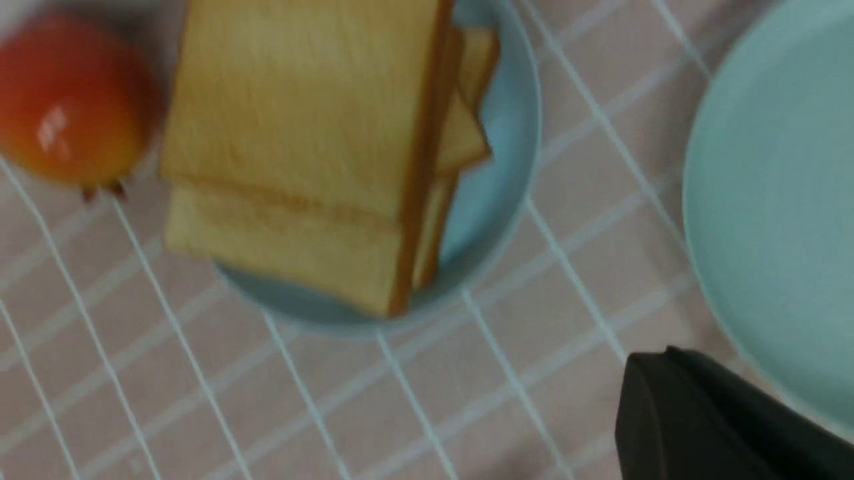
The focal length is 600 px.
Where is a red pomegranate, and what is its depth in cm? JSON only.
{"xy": [74, 106], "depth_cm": 27.1}
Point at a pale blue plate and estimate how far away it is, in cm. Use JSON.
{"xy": [501, 166], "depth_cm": 29.2}
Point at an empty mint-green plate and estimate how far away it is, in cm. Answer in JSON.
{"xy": [773, 199], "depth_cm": 27.8}
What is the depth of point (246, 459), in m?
0.32
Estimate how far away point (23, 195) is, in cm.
37.1
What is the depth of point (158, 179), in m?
0.35
